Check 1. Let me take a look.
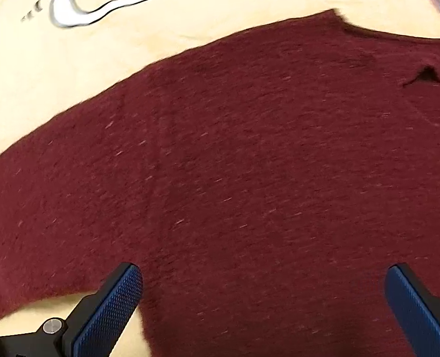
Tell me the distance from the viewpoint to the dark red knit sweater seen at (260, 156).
about 8.0 in
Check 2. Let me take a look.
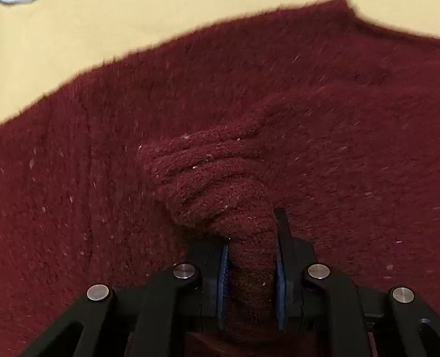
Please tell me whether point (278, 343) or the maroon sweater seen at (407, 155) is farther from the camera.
the maroon sweater seen at (407, 155)
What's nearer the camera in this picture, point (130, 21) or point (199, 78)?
point (199, 78)
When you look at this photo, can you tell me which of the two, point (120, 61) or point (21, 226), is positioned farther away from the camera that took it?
point (120, 61)
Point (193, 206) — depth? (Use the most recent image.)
about 4.8 in
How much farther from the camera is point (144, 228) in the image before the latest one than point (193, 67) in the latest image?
1.7 in
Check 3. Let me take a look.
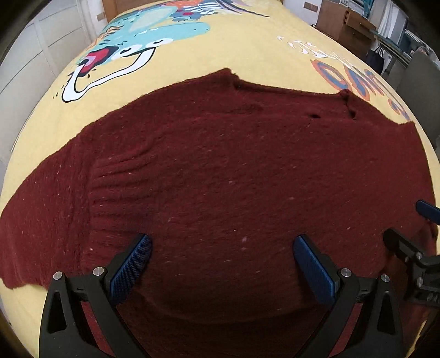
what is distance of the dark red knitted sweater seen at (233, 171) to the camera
about 4.6 in
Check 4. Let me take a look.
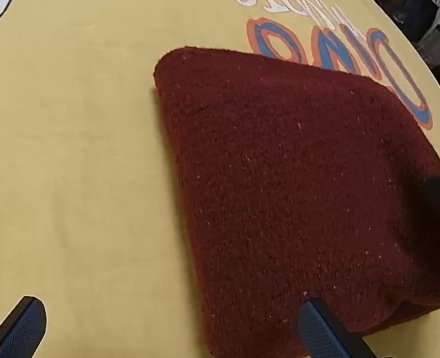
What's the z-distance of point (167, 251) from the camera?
about 7.1 in
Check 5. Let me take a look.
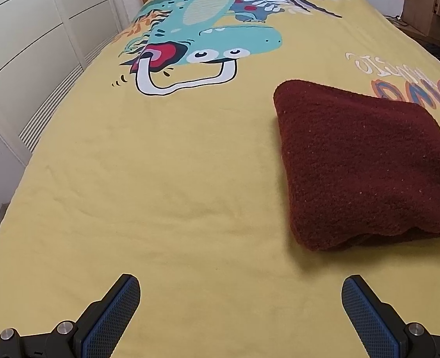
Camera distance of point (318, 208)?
about 8.4 in
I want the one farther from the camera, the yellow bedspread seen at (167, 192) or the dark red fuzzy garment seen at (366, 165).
the yellow bedspread
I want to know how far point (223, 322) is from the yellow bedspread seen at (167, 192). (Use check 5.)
about 7.1 in
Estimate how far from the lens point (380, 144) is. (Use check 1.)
about 7.8 in
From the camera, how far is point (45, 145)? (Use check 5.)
about 19.5 in
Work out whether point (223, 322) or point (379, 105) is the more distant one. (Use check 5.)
point (379, 105)
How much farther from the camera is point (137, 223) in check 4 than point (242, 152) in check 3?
2.4 in
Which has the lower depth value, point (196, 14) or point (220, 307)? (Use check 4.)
point (220, 307)
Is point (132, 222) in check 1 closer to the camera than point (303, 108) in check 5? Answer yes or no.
yes
